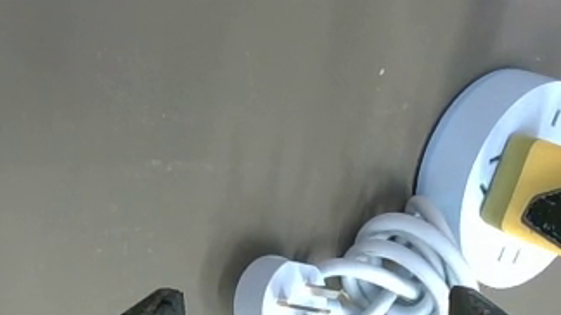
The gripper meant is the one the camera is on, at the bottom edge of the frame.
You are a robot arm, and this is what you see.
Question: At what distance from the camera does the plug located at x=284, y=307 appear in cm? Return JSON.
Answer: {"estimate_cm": 25.2}

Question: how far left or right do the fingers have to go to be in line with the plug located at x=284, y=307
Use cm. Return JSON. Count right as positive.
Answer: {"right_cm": -1.1}

